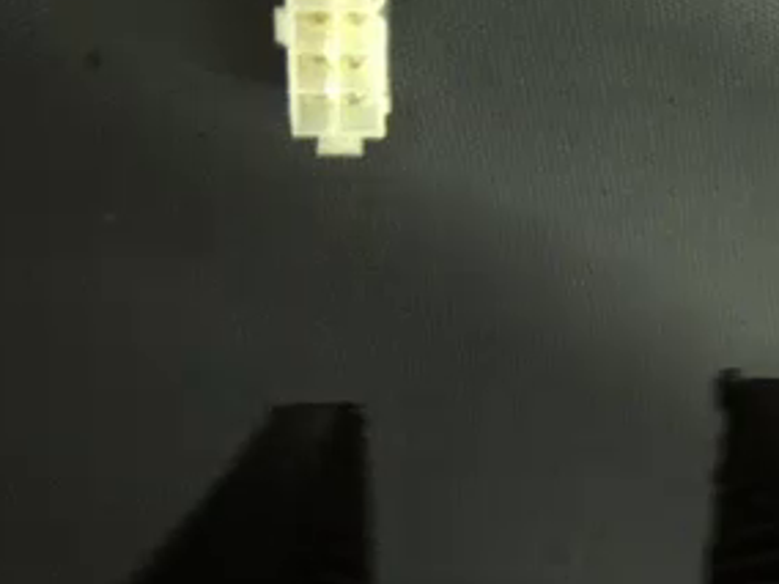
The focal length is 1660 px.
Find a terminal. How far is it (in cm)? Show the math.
Position in the image: (336, 4)
Endpoints: (278, 5), (388, 5)
Size in the image = 388 - 278 = 110 px
Physical size ≈ 1.1 cm
Depth = focal length × physical size / size in the image = 1660 × 1.1 / 110 = 16.6 cm
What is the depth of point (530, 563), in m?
0.213
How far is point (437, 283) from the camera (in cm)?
19.7
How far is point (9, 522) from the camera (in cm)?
20.2
